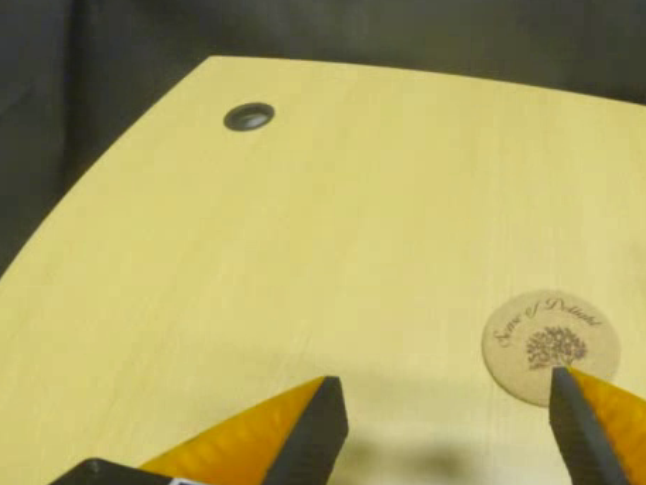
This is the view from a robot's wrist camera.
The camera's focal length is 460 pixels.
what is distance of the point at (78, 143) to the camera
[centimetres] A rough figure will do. It's 85 cm away.
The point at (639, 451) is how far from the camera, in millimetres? Around 78 mm.
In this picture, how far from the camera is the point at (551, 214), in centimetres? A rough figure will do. 34 cm or so.
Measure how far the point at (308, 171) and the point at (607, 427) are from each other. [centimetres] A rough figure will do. Approximately 34 cm.
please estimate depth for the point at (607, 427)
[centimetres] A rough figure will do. Roughly 9 cm.
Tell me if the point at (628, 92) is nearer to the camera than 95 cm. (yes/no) Yes.
